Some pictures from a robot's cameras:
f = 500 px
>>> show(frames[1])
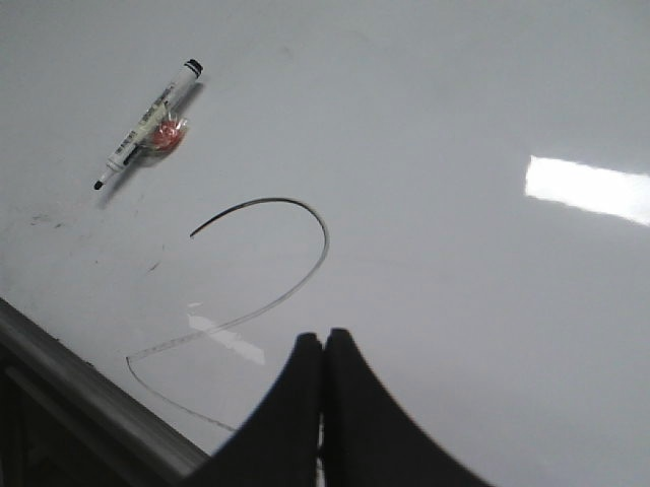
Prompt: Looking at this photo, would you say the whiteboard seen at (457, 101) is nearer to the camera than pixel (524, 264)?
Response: nope

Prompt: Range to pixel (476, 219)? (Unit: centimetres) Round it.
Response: 32 centimetres

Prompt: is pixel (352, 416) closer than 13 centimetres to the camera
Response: yep

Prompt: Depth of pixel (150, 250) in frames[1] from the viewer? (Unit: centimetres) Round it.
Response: 39 centimetres

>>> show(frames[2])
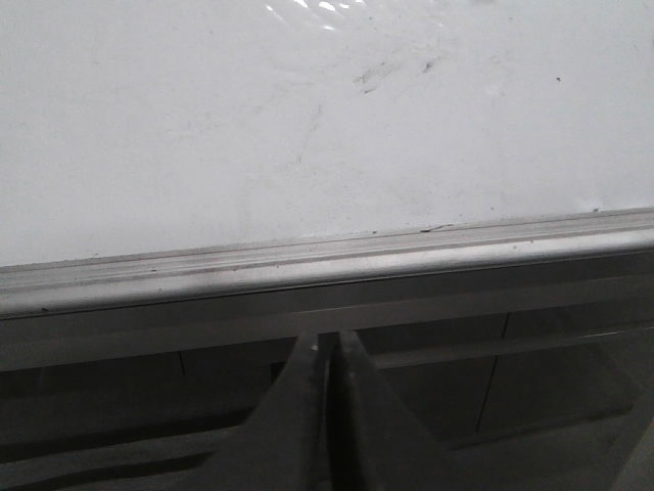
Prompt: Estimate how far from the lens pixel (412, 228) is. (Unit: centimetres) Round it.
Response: 22 centimetres

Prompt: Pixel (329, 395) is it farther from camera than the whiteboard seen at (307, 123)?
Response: nope

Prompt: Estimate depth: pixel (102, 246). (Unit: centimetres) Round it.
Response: 20 centimetres

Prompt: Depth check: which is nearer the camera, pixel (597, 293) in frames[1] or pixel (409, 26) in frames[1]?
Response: pixel (597, 293) in frames[1]

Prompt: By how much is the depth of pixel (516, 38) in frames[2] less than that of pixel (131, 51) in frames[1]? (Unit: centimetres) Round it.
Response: 27 centimetres

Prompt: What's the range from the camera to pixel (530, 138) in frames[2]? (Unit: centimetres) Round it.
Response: 23 centimetres

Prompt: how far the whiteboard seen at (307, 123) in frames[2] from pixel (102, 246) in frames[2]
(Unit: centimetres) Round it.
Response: 10 centimetres

